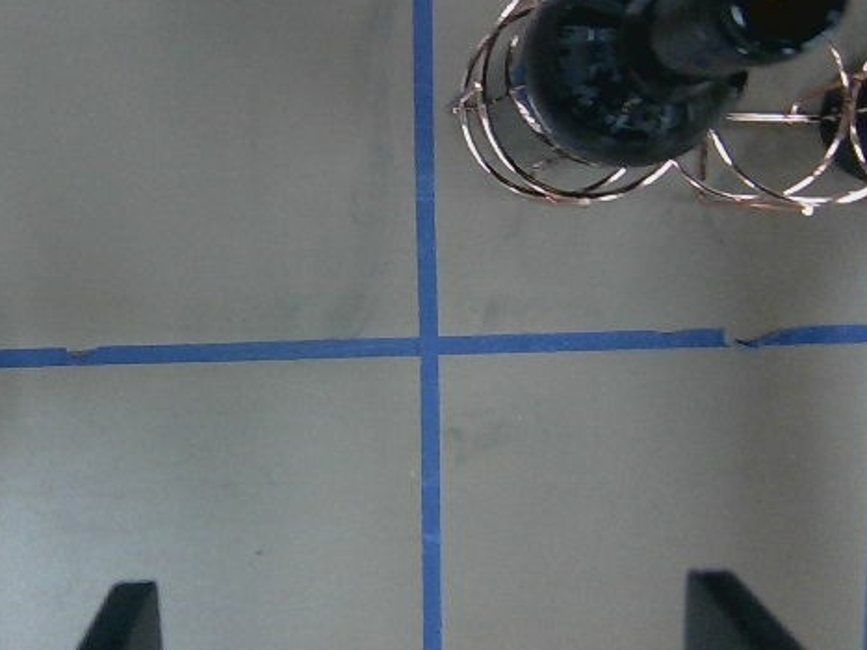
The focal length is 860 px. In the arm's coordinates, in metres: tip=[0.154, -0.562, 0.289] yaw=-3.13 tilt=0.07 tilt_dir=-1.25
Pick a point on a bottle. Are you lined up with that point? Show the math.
Bottle: pixel (639, 49)
Going straight down, the gripper lands at: (389, 372)
Offset right in the image ~ 0.070 m
Offset up in the image ~ 0.121 m
Image right, in the arm's axes = (cos(yaw), sin(yaw)) = (cos(-3.13), sin(-3.13)) = (-1.000, -0.012)
Image up, in the arm's axes = (-sin(yaw), cos(yaw)) = (0.012, -1.000)
Move = offset right * image right + offset up * image up = 0.070 * (-1.000, -0.012) + 0.121 * (0.012, -1.000) = (-0.069, -0.122) m
New position = tip + move = (0.154, -0.562) + (-0.069, -0.122) = (0.085, -0.684) m
Length of the move = sqrt((-0.069)**2 + (-0.122)**2) = 0.140 m
Lined up (within 0.02 m)? 0.140 >= 0.02, so no
